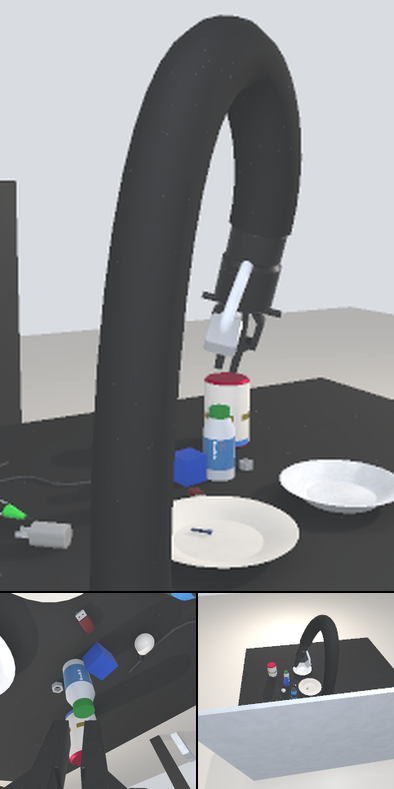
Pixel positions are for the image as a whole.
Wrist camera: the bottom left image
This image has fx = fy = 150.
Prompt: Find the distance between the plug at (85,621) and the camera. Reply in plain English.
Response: About 21.4cm from the camera.

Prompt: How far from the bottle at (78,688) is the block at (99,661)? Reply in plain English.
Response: Roughly 5.5cm.

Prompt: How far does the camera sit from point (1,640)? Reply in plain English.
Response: 19.1cm, roughly.

